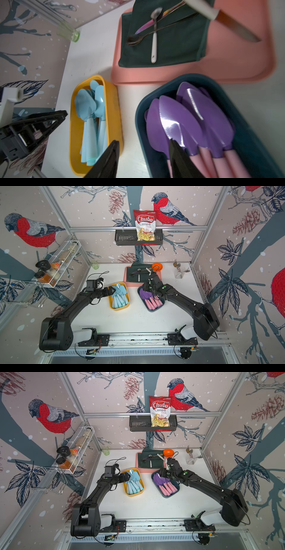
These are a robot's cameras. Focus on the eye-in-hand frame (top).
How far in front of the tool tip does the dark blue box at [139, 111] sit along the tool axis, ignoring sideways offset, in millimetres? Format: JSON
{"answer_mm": 109}
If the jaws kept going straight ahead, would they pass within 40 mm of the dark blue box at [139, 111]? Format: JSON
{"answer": false}
